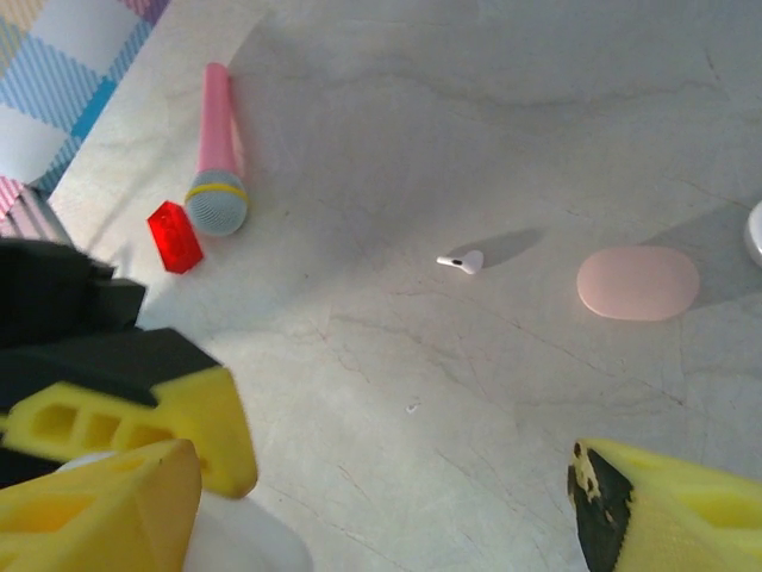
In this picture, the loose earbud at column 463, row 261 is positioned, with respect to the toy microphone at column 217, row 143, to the right.
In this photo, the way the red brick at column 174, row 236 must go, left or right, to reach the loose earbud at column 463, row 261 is right.
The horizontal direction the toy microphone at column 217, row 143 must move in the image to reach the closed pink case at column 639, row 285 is right.
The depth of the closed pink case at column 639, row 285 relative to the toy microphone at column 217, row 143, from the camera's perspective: closer.
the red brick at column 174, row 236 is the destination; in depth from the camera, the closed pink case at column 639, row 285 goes farther
